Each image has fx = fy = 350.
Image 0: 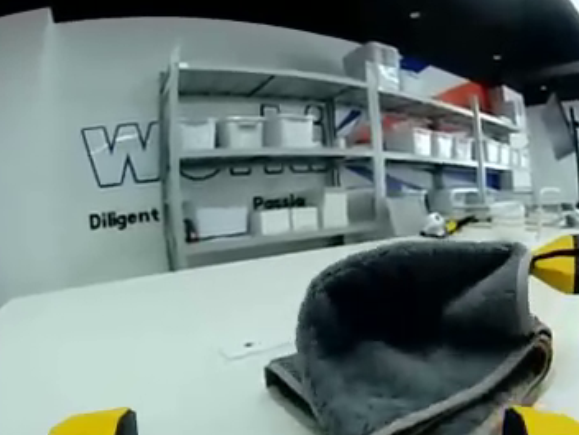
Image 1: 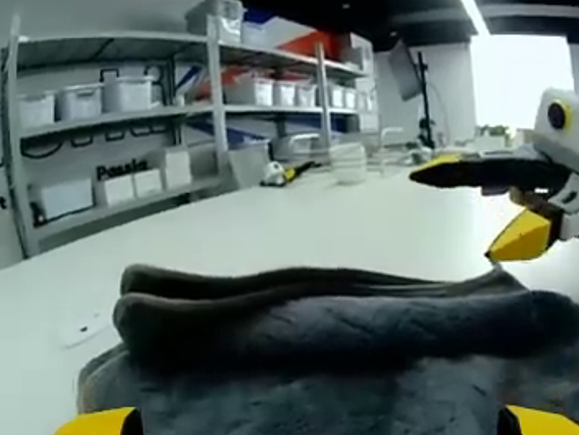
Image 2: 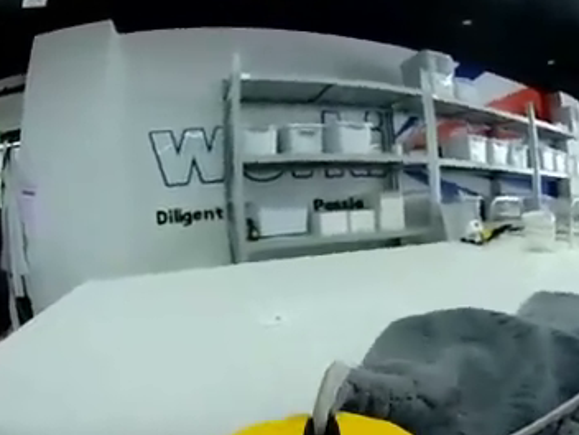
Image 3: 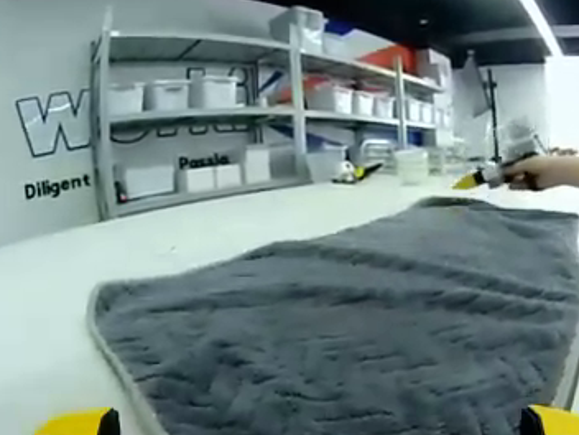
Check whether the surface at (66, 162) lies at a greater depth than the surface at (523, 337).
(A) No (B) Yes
B
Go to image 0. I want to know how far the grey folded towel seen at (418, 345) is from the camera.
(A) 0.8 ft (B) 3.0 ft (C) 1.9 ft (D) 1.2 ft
A
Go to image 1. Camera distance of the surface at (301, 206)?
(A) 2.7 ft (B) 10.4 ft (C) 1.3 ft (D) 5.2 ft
A
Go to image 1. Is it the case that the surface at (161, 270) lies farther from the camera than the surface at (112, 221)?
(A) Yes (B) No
B
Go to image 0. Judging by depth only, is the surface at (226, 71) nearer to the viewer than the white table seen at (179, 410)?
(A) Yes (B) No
B
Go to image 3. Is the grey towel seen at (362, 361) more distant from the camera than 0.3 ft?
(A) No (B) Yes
B
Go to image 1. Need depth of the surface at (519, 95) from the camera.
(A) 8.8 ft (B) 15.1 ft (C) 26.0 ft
B
